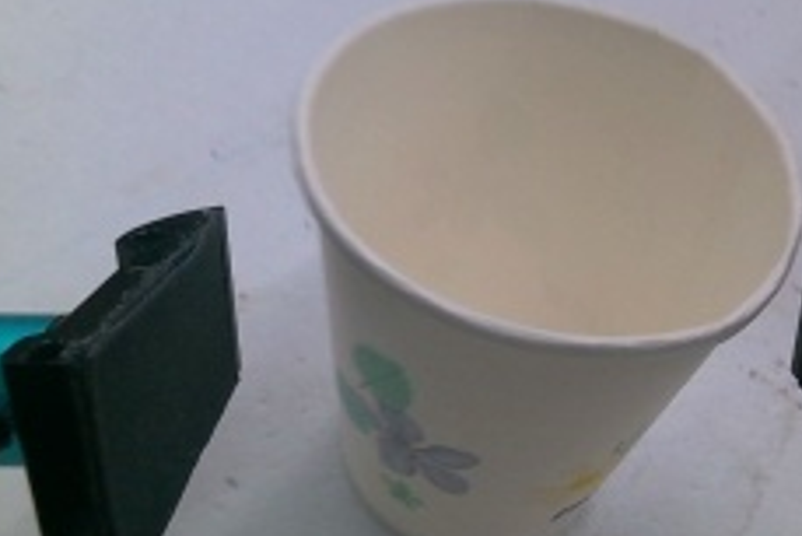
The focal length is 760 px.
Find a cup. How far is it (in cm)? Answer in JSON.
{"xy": [548, 180], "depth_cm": 13.8}
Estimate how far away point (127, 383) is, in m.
0.073
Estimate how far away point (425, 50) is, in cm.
12.2
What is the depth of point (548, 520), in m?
0.130
